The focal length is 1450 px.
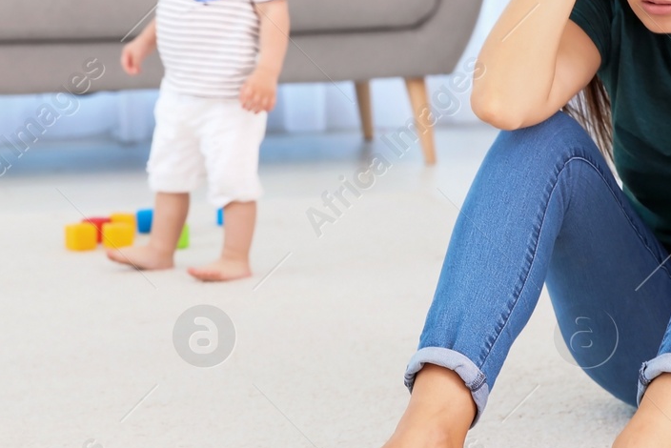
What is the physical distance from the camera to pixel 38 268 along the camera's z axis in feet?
7.88

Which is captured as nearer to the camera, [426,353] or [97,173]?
[426,353]

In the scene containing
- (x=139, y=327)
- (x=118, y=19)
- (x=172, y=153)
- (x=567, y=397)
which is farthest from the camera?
(x=118, y=19)

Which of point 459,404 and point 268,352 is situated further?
point 268,352

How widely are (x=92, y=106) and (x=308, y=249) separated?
5.89 feet

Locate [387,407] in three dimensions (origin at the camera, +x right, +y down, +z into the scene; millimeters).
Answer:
(57, 200, 1599)

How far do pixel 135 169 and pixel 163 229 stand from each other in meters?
1.16

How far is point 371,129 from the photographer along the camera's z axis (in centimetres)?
390

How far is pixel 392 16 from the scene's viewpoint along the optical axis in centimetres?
339

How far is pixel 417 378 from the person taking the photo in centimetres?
121

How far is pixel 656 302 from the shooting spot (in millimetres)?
1316

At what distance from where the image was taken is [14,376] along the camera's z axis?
1.78 meters

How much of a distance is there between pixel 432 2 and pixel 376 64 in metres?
0.20

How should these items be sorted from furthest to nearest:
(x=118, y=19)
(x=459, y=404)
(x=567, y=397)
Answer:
1. (x=118, y=19)
2. (x=567, y=397)
3. (x=459, y=404)

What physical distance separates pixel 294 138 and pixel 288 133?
8 cm

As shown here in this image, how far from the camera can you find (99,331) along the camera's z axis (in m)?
2.01

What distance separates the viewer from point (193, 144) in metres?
2.40

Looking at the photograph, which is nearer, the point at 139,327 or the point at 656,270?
the point at 656,270

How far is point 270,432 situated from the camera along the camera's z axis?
1525mm

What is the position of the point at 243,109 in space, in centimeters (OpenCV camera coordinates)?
(-15, -19, 237)

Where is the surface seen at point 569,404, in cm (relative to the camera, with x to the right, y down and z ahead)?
(26, 20, 158)

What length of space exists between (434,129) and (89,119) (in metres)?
0.99

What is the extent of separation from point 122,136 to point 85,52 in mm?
782
